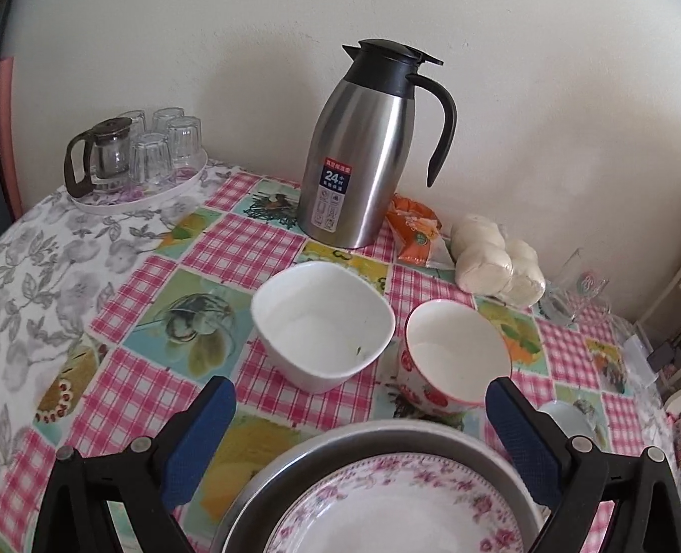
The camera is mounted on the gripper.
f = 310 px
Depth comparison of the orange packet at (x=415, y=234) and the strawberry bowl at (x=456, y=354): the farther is the orange packet.
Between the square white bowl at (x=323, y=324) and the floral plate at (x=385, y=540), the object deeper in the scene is the square white bowl.
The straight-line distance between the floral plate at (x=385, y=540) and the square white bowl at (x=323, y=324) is 21 centimetres.
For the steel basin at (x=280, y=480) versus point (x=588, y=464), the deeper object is the steel basin at (x=280, y=480).
